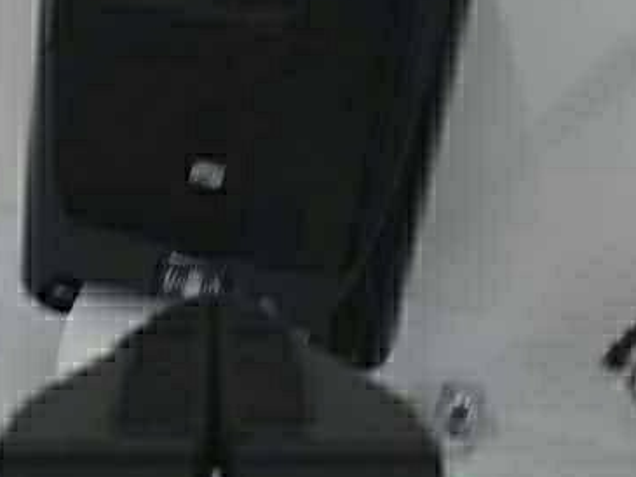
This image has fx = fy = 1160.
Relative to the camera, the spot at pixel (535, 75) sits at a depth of 0.924m.
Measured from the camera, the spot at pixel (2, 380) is 0.945m away.
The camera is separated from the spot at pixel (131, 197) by 0.822m.
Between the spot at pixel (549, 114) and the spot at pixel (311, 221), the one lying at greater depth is the spot at pixel (549, 114).
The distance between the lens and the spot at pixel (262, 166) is 0.800m.
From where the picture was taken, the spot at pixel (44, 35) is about 0.810m away.
